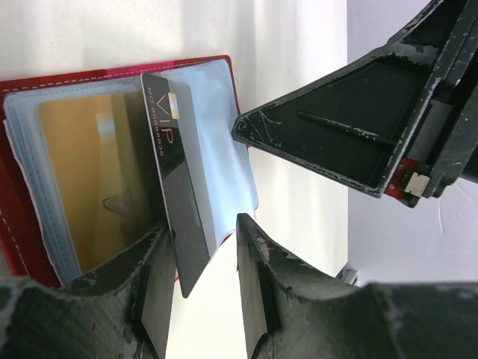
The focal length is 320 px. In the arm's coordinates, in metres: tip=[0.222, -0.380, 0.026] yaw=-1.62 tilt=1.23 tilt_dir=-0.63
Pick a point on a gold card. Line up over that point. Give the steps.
Gold card: pixel (95, 131)
Where the gripper would land: (196, 220)
Offset right in the picture ≈ -0.054 m
Offset up in the picture ≈ 0.034 m
Picture right, in the arm's axes = (cos(yaw), sin(yaw)) = (cos(-1.62), sin(-1.62)) = (-0.049, -0.999)
Picture up, in the arm's axes = (-sin(yaw), cos(yaw)) = (0.999, -0.049)
Move = offset right × picture right + offset up × picture up = -0.054 × (-0.049, -0.999) + 0.034 × (0.999, -0.049) = (0.037, 0.052) m
New position = tip + move = (0.222, -0.380) + (0.037, 0.052) = (0.259, -0.328) m
Length of the move = √(0.037² + 0.052²) = 0.064 m
Already lined up (within 0.02 m)? 0.064 ≥ 0.02, so no
